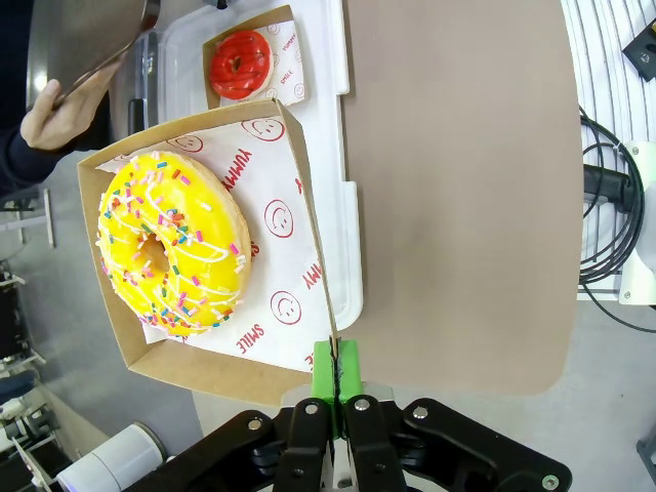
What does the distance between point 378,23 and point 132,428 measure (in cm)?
311.5

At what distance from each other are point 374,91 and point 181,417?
2446 millimetres

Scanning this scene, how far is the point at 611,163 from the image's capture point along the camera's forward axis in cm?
40.0

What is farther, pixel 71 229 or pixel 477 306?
pixel 71 229

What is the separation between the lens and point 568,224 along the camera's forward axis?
339mm

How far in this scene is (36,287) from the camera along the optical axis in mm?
2951

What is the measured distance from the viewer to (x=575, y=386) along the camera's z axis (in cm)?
107.3

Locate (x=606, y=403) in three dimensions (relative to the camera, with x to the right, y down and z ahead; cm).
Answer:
(104.1, 56.7, 102.2)

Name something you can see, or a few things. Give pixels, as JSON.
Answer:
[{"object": "box", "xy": [215, 371]}, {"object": "yellow donut", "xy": [171, 241]}]

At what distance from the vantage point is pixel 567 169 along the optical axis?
12.89 inches

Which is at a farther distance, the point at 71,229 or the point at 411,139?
the point at 71,229

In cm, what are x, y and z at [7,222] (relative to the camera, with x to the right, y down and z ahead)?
(-282.7, -25.1, 240.0)

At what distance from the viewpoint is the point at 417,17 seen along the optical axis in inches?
13.89

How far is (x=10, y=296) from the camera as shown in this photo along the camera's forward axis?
134.75 inches

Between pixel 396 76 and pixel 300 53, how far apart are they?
117 mm

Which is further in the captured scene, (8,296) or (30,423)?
(30,423)

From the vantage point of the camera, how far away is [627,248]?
0.39 meters

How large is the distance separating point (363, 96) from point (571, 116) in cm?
23.4
